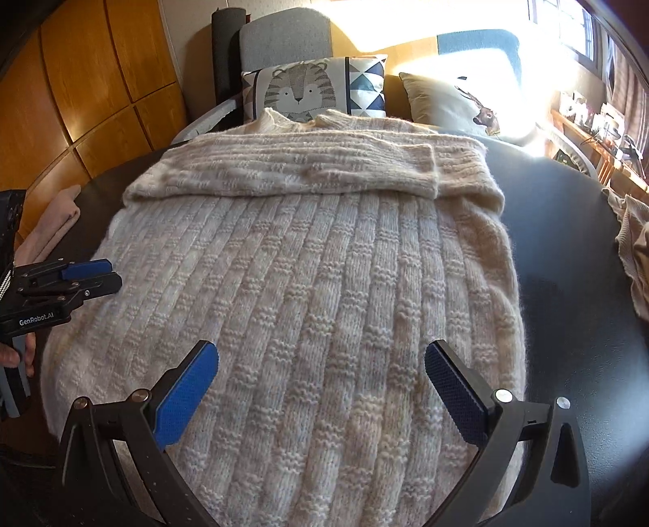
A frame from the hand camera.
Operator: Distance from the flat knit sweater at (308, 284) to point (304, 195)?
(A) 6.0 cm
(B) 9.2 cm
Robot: (B) 9.2 cm
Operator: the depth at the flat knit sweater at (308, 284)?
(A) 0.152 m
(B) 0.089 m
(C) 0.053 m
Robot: (A) 0.152 m
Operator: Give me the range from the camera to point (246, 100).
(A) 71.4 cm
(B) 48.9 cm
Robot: (A) 71.4 cm
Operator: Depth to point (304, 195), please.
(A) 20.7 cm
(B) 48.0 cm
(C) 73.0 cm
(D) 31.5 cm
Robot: (A) 20.7 cm
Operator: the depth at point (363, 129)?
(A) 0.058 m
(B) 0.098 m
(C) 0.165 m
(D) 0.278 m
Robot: (D) 0.278 m
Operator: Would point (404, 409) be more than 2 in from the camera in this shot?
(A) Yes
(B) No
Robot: (A) Yes
